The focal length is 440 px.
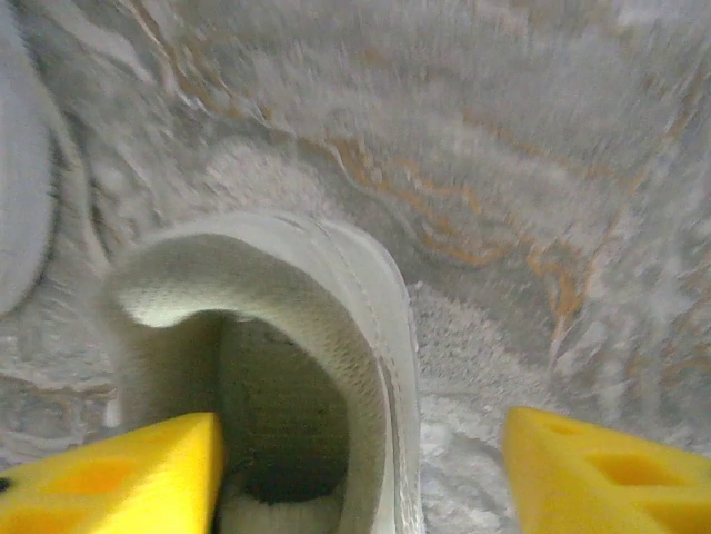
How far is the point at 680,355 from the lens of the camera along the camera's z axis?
17.0 cm

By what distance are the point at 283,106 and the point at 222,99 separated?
0.090 ft

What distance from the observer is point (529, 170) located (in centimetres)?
17.4

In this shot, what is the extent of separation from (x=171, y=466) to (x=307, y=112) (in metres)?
0.15

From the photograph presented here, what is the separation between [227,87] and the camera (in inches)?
7.37

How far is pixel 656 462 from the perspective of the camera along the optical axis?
7.0cm

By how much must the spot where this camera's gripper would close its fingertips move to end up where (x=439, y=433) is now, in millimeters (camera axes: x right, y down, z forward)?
(33, 34, 88)

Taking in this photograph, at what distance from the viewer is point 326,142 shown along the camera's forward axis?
183 millimetres

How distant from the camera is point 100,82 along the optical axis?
0.19 meters

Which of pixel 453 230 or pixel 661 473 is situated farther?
pixel 453 230

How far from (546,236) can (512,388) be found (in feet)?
0.21

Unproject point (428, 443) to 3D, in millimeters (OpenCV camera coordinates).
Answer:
(30, 74, 181)

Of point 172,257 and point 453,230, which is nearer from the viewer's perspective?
point 172,257

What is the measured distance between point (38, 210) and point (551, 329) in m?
0.22

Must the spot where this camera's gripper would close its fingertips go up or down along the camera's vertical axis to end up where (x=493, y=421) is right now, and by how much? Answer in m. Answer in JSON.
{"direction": "down", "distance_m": 0.028}

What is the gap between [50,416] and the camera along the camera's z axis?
201 millimetres

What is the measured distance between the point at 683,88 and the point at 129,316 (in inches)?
8.11

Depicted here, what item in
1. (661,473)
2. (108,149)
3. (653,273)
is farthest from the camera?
(108,149)

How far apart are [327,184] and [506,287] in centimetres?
8.5

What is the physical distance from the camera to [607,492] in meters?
0.06

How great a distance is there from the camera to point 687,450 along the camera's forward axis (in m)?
0.17

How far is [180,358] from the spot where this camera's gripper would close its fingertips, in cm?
4.4

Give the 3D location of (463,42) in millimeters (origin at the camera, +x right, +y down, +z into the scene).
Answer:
(44, -91, 176)

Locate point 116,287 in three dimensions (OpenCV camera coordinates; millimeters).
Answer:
(-45, 4, 80)

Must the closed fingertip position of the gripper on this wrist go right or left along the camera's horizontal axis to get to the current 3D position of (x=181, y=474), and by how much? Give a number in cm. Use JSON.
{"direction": "left", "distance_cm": 3.3}

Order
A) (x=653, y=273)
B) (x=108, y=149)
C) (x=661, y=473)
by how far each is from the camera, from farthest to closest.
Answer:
(x=108, y=149)
(x=653, y=273)
(x=661, y=473)

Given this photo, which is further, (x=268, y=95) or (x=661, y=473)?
(x=268, y=95)
